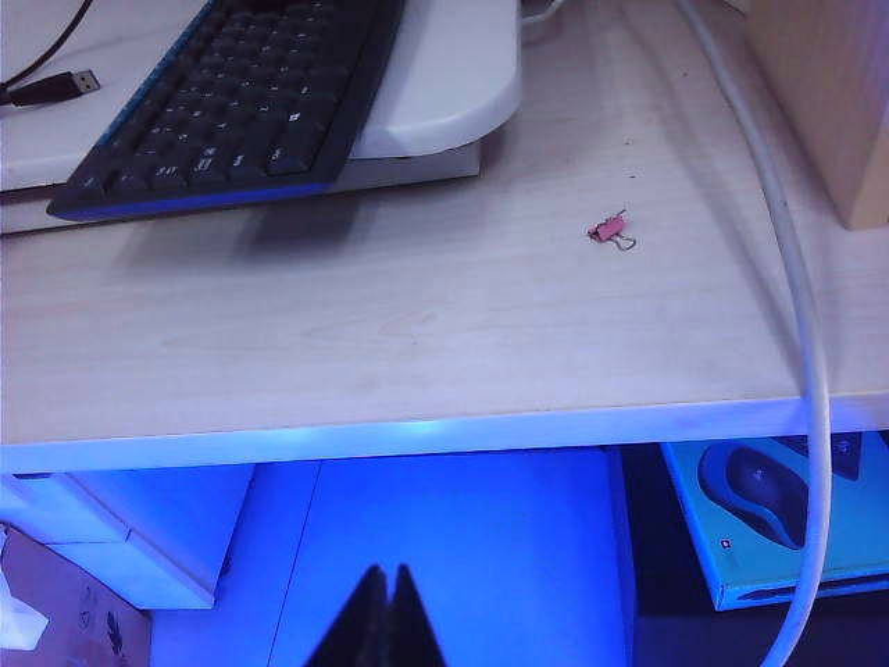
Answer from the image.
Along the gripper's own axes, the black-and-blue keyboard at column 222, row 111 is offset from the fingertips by one hundred nine millimetres to the left, eleven millimetres up and two hundred fifty-seven millimetres forward.
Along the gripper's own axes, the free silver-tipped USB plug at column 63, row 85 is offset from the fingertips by two hundred fifty-four millimetres to the left, two millimetres up and three hundred seventy millimetres forward.
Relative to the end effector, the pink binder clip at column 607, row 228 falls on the right.
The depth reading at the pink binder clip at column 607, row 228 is three hundred fifteen millimetres.
